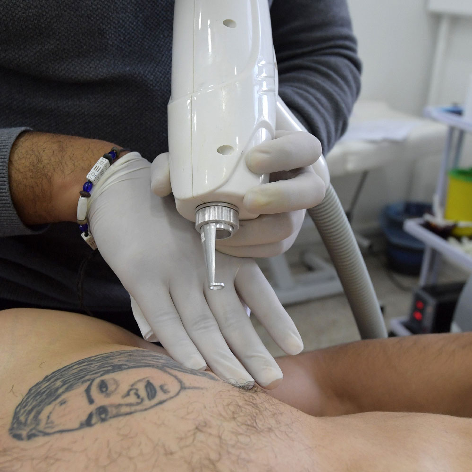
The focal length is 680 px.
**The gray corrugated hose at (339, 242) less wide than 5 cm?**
yep

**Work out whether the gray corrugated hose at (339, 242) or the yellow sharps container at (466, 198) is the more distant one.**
yellow sharps container

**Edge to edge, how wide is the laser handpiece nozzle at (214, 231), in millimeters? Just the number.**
27

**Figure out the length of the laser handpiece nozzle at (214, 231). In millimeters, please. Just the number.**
62

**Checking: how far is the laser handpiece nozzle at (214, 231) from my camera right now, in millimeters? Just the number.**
483

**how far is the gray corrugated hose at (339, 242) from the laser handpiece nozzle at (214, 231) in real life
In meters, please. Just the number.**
0.194

